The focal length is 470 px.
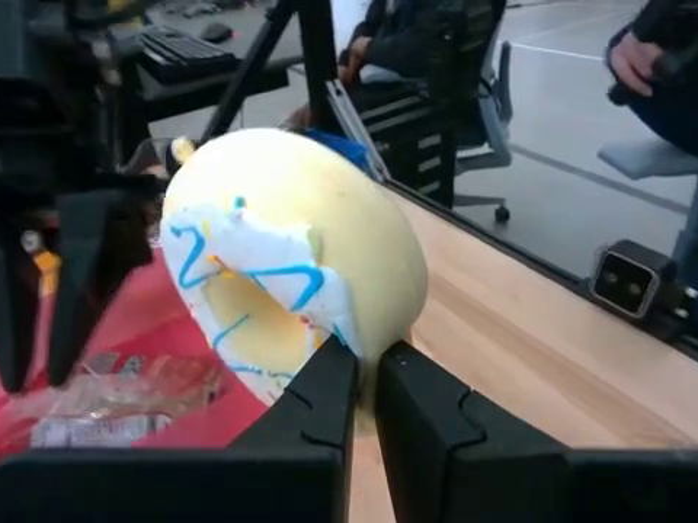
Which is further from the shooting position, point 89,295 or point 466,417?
point 89,295

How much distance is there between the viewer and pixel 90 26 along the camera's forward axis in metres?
0.178

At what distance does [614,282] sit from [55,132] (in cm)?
38.1

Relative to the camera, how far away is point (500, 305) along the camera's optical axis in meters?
0.405

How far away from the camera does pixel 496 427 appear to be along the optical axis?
64mm

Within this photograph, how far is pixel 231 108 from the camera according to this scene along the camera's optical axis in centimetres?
57.2

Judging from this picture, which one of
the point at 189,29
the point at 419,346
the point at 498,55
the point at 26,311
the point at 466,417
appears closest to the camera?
the point at 466,417

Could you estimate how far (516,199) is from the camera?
7.024 ft

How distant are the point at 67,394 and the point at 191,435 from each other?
0.378 ft

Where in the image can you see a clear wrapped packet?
[106,395]

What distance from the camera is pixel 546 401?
0.326 metres

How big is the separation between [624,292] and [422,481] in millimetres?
359

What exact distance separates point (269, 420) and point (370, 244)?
0.037 m

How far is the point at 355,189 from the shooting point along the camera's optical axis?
89mm

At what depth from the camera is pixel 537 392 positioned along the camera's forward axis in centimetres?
33.2

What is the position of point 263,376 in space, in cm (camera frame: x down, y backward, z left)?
(2.9, -11.5, 2.1)

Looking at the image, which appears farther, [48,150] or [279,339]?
[48,150]

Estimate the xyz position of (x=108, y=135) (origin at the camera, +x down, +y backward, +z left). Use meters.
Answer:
(-0.058, -0.212, 0.112)
